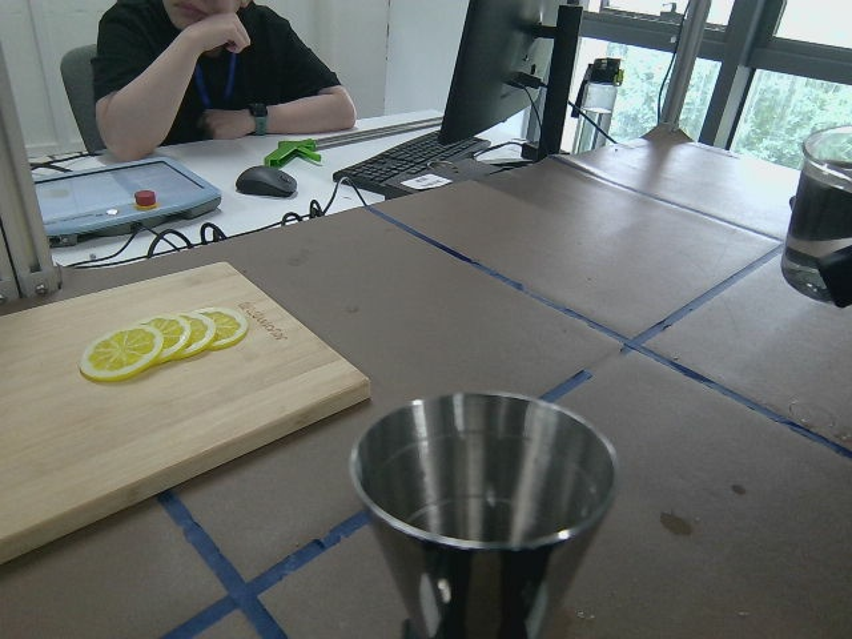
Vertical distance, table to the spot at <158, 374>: 2 centimetres
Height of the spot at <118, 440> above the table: 2 centimetres
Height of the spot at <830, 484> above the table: 0 centimetres
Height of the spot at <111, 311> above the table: 2 centimetres
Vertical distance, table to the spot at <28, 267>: 4 centimetres
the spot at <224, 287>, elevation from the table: 2 centimetres
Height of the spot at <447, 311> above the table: 0 centimetres
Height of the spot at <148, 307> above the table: 2 centimetres
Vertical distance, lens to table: 30 centimetres
